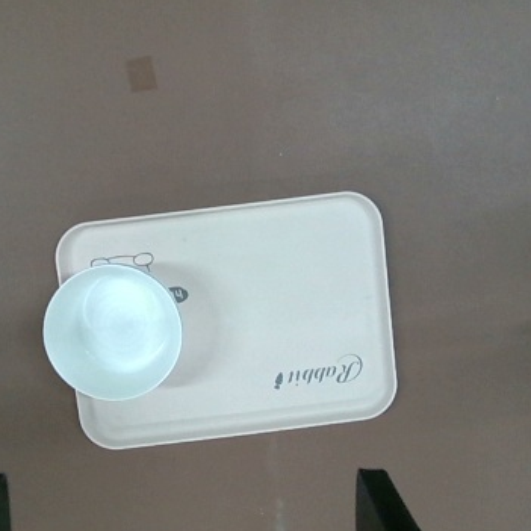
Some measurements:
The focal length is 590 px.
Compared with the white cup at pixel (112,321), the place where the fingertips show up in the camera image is lower.
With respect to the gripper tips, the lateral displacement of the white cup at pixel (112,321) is 4 inches left.
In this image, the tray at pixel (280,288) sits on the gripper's right.
